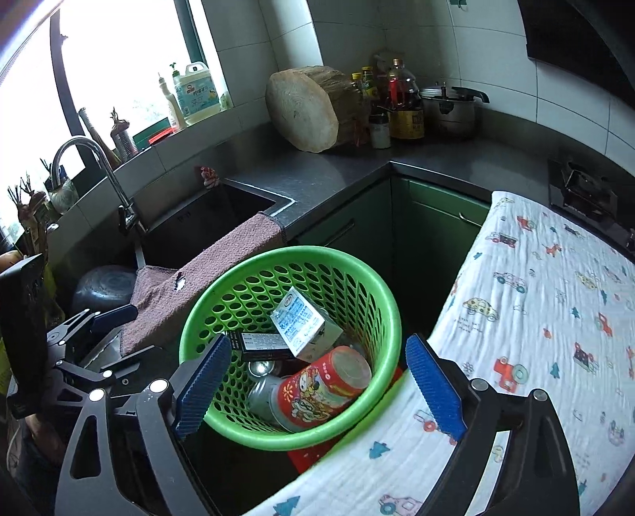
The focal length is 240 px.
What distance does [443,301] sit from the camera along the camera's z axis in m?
0.757

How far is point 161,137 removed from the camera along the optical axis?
2.002ft

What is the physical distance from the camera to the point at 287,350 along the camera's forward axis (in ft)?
1.138

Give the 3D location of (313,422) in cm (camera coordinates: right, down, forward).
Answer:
(-0.4, 18.3, 25.4)

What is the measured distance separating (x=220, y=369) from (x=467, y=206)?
0.613 meters

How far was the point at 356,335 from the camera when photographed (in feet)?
1.304

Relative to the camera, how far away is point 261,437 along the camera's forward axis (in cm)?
18.1

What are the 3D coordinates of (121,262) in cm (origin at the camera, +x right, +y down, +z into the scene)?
(-61.1, -2.3, 58.5)

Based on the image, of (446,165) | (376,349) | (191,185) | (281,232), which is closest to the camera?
(376,349)

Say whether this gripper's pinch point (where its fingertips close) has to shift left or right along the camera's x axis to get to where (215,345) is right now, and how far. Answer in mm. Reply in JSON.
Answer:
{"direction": "left", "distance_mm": 47}

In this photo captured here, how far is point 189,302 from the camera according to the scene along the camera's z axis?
37.1cm

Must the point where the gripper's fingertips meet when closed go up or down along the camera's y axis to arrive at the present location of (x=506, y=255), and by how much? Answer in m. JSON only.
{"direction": "up", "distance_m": 0.059}

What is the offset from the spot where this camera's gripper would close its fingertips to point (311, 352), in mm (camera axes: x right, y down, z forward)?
(-8, 72, 182)

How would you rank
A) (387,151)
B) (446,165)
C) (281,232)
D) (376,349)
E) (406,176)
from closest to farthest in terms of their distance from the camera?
1. (376,349)
2. (281,232)
3. (446,165)
4. (406,176)
5. (387,151)

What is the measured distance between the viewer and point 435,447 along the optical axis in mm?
153

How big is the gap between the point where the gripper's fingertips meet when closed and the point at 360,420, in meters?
0.125

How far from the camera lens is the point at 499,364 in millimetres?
186

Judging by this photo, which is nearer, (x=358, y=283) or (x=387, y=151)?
(x=358, y=283)

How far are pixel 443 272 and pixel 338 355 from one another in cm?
58.0

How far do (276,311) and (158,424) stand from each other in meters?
0.332

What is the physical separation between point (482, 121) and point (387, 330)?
976 millimetres

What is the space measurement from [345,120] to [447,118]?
0.389m

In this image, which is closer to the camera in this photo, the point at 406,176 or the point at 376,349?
the point at 376,349

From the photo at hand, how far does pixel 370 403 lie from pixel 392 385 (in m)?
0.038

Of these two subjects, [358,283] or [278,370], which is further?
[278,370]

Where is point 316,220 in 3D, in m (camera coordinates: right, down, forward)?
(0.000, -0.106, 0.507)

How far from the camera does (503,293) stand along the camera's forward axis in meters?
0.240
